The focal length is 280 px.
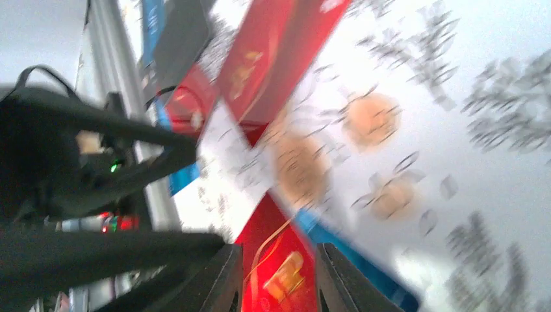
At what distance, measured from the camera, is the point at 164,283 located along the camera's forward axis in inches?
3.61

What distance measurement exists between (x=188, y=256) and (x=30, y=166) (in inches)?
3.91

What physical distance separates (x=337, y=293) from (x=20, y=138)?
5.68 inches

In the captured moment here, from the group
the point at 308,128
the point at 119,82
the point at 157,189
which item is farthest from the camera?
the point at 119,82

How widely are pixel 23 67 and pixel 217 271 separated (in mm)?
584

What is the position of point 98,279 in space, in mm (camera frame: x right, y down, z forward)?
(-46, 31, 71)

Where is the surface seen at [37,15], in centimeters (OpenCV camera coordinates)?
(-35.0, -20.8, 40.4)

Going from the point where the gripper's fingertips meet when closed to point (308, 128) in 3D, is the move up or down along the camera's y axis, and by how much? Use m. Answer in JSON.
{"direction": "up", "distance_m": 0.046}

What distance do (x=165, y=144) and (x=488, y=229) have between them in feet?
0.449

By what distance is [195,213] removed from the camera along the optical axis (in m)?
0.189

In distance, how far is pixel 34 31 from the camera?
419 mm

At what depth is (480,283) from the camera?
7.2 cm

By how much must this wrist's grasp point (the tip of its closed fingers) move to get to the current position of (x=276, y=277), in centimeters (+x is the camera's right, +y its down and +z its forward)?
(-0.2, 2.2, 3.5)

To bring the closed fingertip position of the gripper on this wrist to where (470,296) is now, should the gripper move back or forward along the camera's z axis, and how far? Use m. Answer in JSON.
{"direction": "back", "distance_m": 0.022}

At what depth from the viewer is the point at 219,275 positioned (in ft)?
0.228

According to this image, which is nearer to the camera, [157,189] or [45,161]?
[45,161]

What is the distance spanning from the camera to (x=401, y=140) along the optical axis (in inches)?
3.36

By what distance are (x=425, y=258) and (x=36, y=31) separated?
0.576m

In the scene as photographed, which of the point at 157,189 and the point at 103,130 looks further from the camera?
the point at 157,189

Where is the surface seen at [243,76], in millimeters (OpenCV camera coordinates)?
(-17, -42, 144)

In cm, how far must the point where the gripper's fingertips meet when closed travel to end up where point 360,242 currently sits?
2.8

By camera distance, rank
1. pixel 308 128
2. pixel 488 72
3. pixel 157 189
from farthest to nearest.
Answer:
pixel 157 189
pixel 308 128
pixel 488 72

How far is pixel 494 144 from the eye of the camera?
6.8 cm

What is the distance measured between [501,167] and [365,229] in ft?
0.142

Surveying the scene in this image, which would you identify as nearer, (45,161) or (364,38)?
(364,38)

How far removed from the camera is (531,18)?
2.48 inches

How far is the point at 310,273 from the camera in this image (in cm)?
11.4
